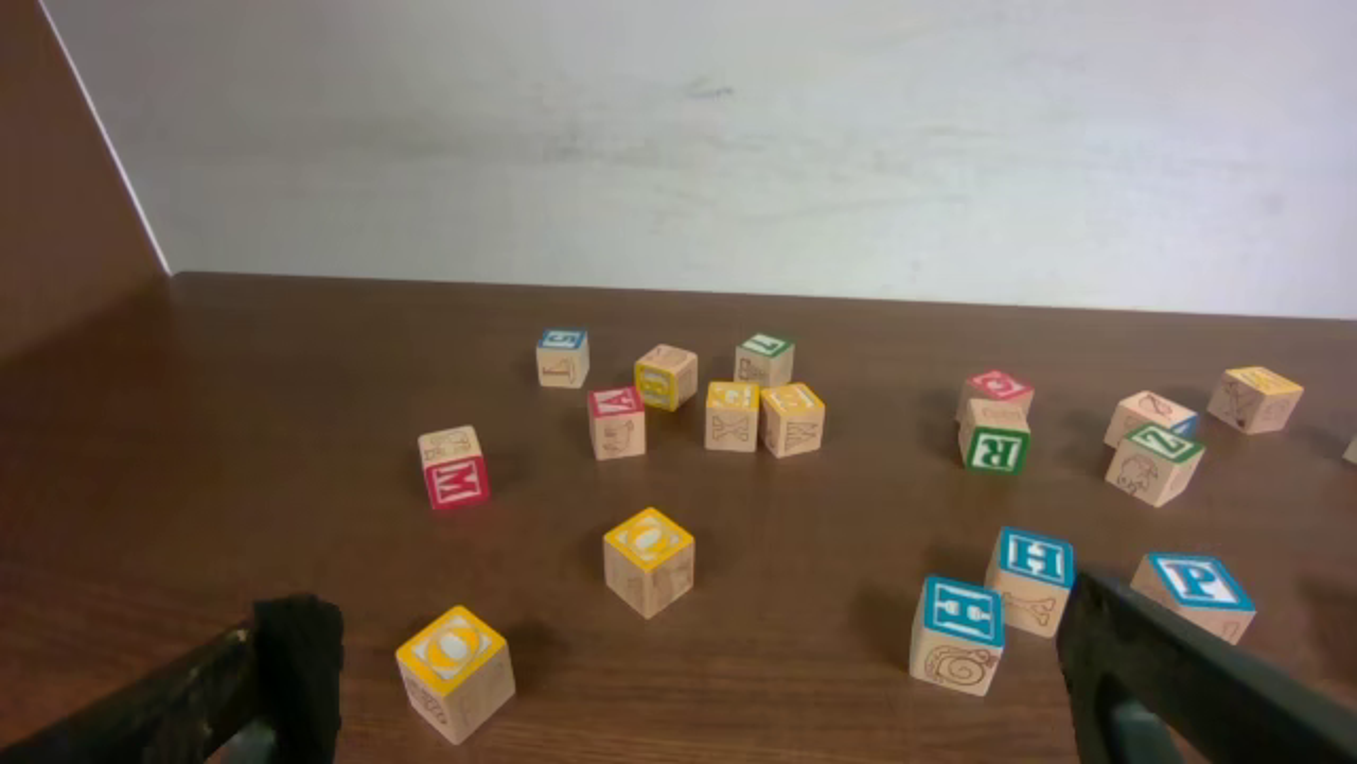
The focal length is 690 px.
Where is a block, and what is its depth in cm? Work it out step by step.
Position in the image: (454, 665)
Edge pixels: (418, 632), (496, 710)
Size in pixels = √((496 - 418)² + (710 - 632)²) = 110 px
Physical size ≈ 4.2 cm
Depth = focal length × physical size / size in pixels = 690 × 4.2 / 110 = 26.3 cm
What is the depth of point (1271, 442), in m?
0.43
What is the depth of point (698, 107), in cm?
55.4
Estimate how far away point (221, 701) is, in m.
0.07
